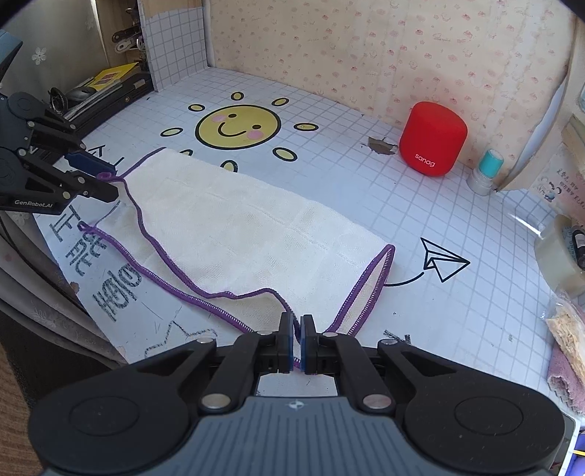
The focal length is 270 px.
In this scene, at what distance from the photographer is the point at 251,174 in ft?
0.983

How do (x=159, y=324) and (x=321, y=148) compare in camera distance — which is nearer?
(x=159, y=324)

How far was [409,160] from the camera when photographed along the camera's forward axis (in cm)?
31.8

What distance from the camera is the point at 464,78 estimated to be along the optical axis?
25.7cm

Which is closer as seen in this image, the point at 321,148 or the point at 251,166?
the point at 251,166

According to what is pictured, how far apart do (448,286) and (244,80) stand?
0.469 metres

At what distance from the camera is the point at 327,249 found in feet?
0.762

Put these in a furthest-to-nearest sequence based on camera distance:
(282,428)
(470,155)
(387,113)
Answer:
(387,113), (470,155), (282,428)

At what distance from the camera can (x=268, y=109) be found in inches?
15.14

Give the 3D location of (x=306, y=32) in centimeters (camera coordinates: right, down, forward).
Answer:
(2.1, -32.3, 34.3)

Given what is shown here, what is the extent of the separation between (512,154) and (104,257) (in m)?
0.518

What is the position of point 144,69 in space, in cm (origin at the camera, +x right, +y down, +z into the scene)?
(-31.3, -36.3, 44.1)

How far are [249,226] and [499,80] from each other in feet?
1.151

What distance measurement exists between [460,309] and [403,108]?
29.3cm

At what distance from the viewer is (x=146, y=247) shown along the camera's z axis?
239mm

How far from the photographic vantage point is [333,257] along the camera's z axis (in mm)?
228

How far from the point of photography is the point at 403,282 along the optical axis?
0.232 m

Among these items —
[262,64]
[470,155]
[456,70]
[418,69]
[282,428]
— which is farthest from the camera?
[262,64]

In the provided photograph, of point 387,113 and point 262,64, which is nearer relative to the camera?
point 387,113

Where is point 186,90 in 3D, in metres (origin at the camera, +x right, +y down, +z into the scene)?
(-0.195, -0.275, 0.429)

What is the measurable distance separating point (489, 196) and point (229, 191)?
0.341 metres

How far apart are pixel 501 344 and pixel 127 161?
0.486m

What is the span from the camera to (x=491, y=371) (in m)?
0.180
